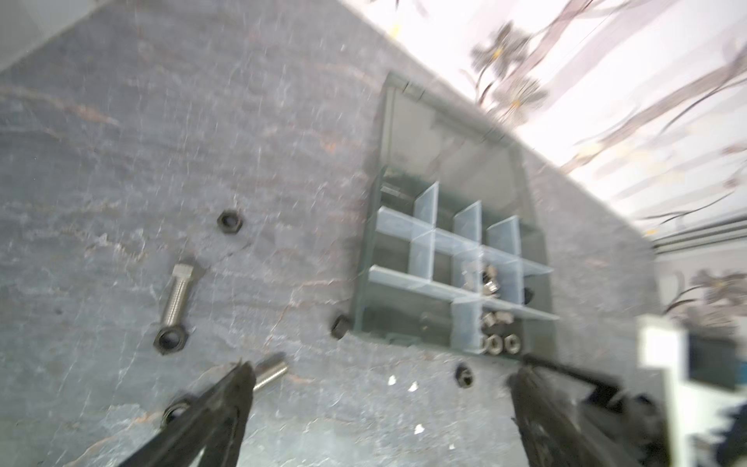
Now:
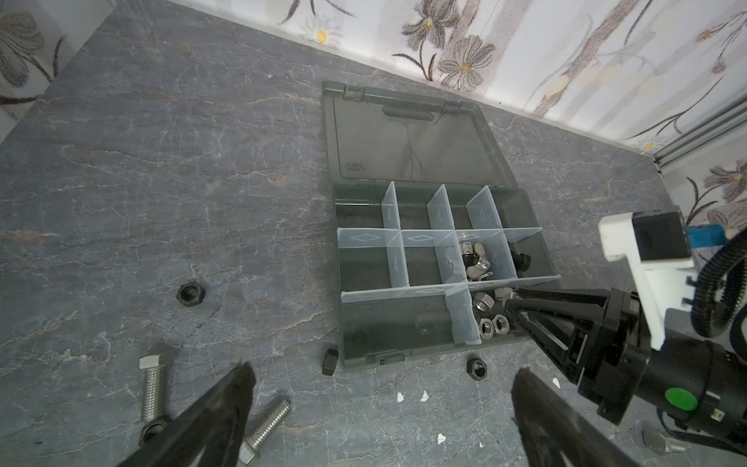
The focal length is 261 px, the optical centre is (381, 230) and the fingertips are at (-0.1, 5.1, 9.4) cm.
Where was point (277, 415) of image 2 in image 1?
[281, 369]
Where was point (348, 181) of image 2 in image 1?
[396, 169]
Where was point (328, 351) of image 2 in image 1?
[340, 316]
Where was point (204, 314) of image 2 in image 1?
[237, 245]
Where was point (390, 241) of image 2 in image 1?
[416, 237]
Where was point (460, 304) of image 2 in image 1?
[466, 313]
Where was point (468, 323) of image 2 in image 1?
[471, 333]
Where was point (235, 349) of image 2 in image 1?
[257, 287]
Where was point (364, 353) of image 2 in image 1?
[370, 329]
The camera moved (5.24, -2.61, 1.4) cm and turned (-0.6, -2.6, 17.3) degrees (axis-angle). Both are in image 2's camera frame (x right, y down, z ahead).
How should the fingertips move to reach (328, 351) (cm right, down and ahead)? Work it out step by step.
In image 1: (340, 316)
Lens distortion: small
Without the rotation = (340, 316) rotated by (0.6, 2.6, -17.3) degrees = (379, 319)
Parallax in x = 379 - 328 = 51 px
Pixels from centre = 379 - 381 = -2 px
Depth = (focal length * move right - pixels from centre * move ahead) / parallax = (261 * 5.24 - (-2) * 1.4) / 51 = (1367.64 - (-2.8)) / 51 = 1370.44 / 51 = 26.9 cm
Right of the camera ~ -5.6 cm
Down from the camera ~ 11.6 cm
From the fingertips = (right, down, depth) - fingertips = (-5.6, 11.6, 26.9) - (-0.1, 5.1, 9.4) = (-5.5, 6.5, 17.5) cm
If I closed now, would that point be between the fingertips? no
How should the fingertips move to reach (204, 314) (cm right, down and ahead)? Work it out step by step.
In image 1: (237, 245)
Lens distortion: small
Without the rotation = (237, 245) rotated by (0.6, 2.6, -17.3) degrees = (262, 281)
Parallax in x = 262 - 204 = 58 px
Pixels from centre = 262 - 381 = -119 px
Depth = (focal length * move right - pixels from centre * move ahead) / parallax = (261 * 5.24 - (-119) * 1.4) / 58 = (1367.64 - (-166.6)) / 58 = 1534.24 / 58 = 26.5 cm
Right of the camera ~ -18.0 cm
Down from the camera ~ 8.0 cm
From the fingertips = (right, down, depth) - fingertips = (-18.0, 8.0, 26.5) - (-0.1, 5.1, 9.4) = (-17.9, 2.9, 17.1) cm
If I closed now, would that point be between the fingertips? no
